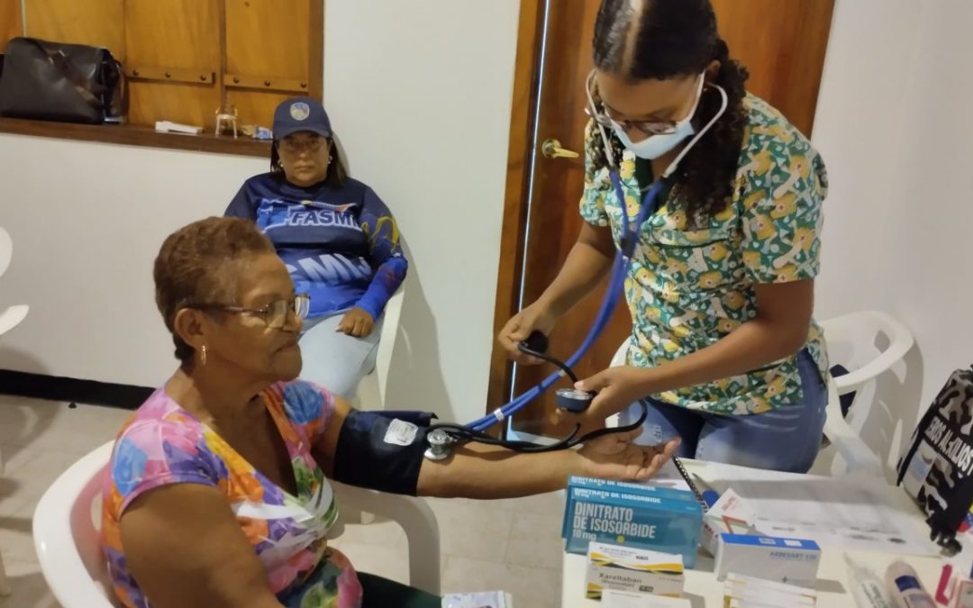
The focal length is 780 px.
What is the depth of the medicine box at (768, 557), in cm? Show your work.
Opposite edges: (715, 556), (819, 563)
Real size ≈ 13.0 cm
Size in pixels = sqrt((819 - 715)^2 + (563 - 556)^2) = 104 px
Distance = focal length * real size / size in pixels = 780 * 13.0 / 104 = 97.5 cm
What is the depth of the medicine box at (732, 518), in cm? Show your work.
Opposite edges: (701, 544), (754, 513)
Real size ≈ 8.5 cm
Size in pixels = sqrt((754 - 701)^2 + (544 - 513)^2) = 61 px
Distance = focal length * real size / size in pixels = 780 * 8.5 / 61 = 108.7 cm
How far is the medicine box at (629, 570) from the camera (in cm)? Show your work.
Opposite edges: (586, 570), (684, 570)
Real size ≈ 11.8 cm
Size in pixels = 684 - 586 = 98 px
Distance = focal length * real size / size in pixels = 780 * 11.8 / 98 = 93.9 cm
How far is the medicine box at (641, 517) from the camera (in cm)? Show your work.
Opposite edges: (563, 514), (701, 532)
Real size ≈ 17.9 cm
Size in pixels = sqrt((701 - 563)^2 + (532 - 514)^2) = 139 px
Distance = focal length * real size / size in pixels = 780 * 17.9 / 139 = 100.4 cm
